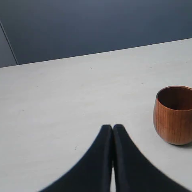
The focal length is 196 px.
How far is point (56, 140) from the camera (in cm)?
36.5
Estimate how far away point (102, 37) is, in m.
0.88
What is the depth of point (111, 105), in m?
0.43
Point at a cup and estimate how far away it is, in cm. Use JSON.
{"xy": [178, 114], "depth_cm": 28.5}
